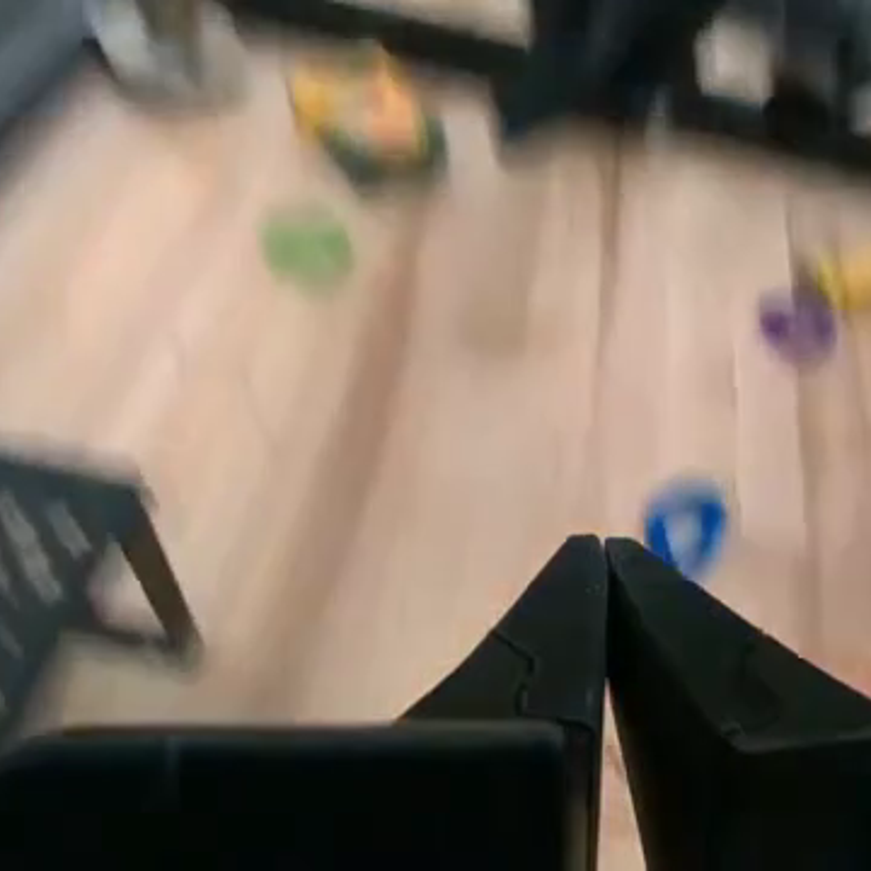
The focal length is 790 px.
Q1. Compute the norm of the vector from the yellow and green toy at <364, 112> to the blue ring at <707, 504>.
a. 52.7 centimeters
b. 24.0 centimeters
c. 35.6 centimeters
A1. c. 35.6 centimeters

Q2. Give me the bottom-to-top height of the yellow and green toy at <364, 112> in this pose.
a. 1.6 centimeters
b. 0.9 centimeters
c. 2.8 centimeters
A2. c. 2.8 centimeters

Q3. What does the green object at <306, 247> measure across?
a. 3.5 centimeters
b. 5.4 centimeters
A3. b. 5.4 centimeters

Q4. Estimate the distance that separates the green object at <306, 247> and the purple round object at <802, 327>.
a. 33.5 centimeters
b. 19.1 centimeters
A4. a. 33.5 centimeters

